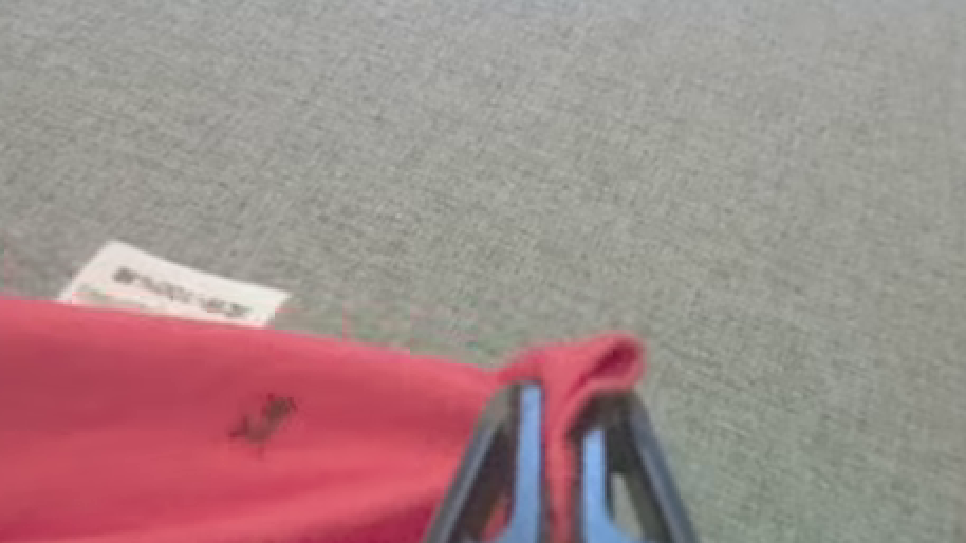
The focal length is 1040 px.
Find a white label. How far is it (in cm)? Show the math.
Pixel: (127, 279)
Opposite edges: (80, 271), (287, 296)
Apparent size = √((287 − 80)² + (296 − 271)²) = 209 px
Physical size ≈ 3.5 cm
Distance from the camera = focal length × physical size ÷ apparent size = 1040 × 3.5 ÷ 209 = 17.4 cm
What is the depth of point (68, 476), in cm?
10.6
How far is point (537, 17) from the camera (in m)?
0.236
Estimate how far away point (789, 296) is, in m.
0.190
